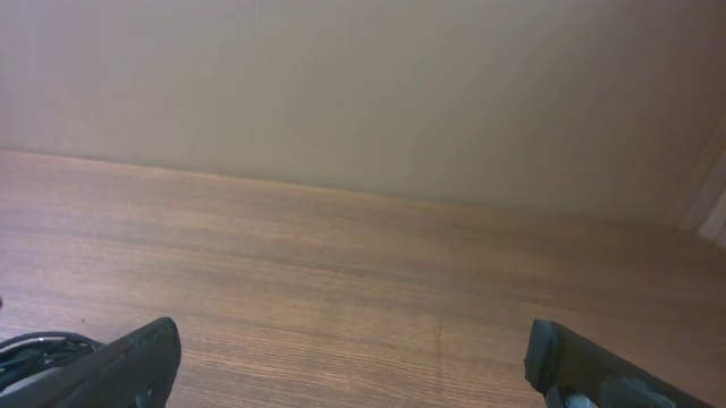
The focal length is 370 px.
**Guess how far the spot at pixel [621, 197] is from the lens. Give it in cm.**
The camera is 61.3 cm from the spot at pixel [621, 197].

**What's the z-distance of the spot at pixel [79, 271] from the camera in cm?**
Roughly 38.1 cm from the viewpoint.

**Straight-line distance, the spot at pixel [621, 197] to the spot at pixel [676, 213] in cm?**
About 10.0 cm, straight-line.

